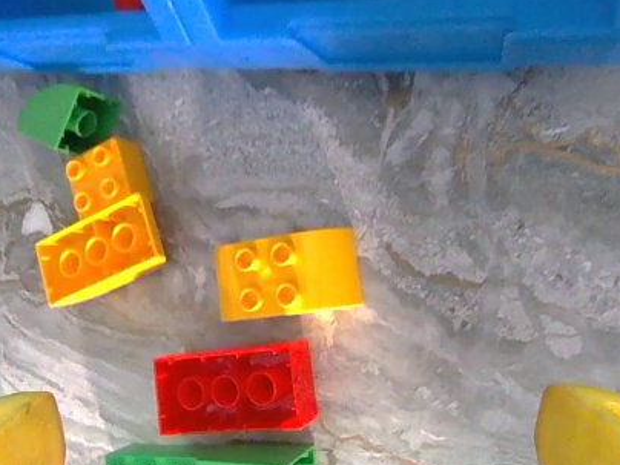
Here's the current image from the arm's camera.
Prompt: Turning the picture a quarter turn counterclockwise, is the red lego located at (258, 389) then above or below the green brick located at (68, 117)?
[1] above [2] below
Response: [1] above

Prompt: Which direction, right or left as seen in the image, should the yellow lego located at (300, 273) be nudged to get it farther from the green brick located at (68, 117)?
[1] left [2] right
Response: [2] right

